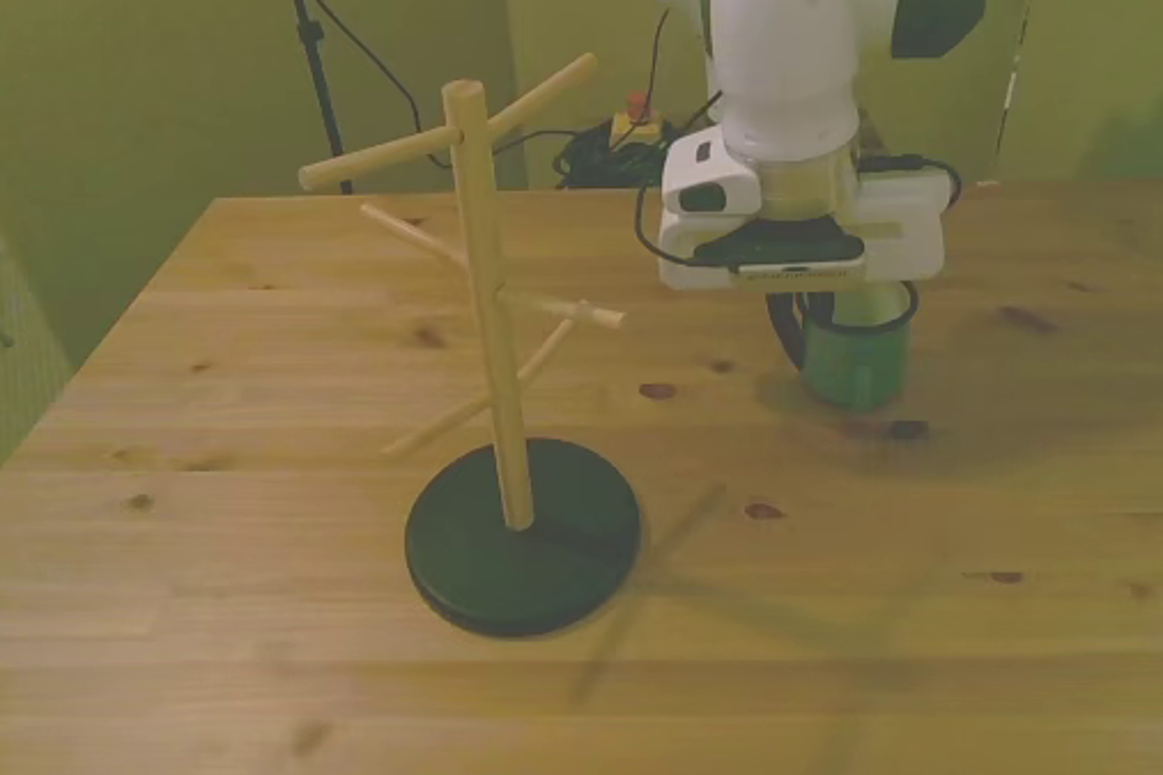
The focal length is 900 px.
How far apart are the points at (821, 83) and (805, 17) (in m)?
0.04
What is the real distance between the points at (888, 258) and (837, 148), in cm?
10.7
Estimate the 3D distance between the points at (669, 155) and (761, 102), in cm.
10.8
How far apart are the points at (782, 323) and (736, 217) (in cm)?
11.8
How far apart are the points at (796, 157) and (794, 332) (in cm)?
18.3
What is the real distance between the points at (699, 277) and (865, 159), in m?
0.14
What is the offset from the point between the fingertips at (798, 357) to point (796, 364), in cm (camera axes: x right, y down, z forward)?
-0.4, 0.4, -1.0
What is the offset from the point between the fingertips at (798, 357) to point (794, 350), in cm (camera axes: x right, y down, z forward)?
-0.8, -0.8, -2.0
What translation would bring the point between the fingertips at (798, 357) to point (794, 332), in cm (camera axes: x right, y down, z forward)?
-1.0, -2.3, -3.2
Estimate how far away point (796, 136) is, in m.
0.54
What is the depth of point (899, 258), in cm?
61.8
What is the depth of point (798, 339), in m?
0.69
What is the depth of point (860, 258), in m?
0.62
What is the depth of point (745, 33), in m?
0.51
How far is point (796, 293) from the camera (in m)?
0.66
